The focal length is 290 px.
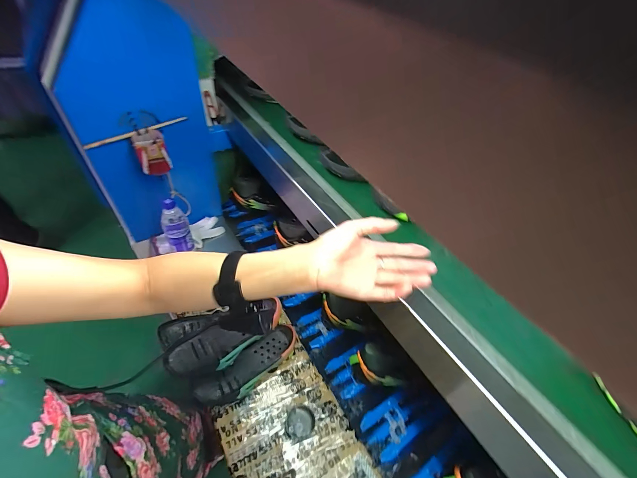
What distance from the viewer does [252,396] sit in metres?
0.626

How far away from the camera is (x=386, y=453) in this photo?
23.98 inches

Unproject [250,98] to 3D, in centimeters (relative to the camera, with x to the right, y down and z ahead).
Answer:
(-18.6, -38.3, 78.0)

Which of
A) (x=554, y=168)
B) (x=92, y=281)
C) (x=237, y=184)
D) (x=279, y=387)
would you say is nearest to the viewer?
(x=92, y=281)

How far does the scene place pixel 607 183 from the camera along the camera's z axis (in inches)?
16.89

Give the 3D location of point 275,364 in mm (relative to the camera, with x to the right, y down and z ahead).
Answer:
(-97, 285, 652)

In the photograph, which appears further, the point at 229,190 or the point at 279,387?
the point at 229,190

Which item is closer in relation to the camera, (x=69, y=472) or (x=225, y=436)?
(x=69, y=472)

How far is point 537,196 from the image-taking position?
19.37 inches

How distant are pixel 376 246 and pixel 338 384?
0.464 meters

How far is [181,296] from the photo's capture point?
0.353m

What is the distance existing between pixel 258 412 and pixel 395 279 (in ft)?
1.500

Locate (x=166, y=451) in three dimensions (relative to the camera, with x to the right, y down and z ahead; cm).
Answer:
(-24.2, 33.7, 45.4)

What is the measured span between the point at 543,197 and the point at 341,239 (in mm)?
389

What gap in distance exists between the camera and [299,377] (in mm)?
662

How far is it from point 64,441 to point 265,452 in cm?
44.3

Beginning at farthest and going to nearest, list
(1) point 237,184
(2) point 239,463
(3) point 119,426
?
(1) point 237,184, (2) point 239,463, (3) point 119,426

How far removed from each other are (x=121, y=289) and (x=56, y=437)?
14.5cm

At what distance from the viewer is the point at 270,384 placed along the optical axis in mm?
645

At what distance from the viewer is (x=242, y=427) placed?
1.914 ft

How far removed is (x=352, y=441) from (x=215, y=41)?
36.20 inches

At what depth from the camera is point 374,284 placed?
363mm

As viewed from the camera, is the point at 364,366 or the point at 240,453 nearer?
the point at 240,453
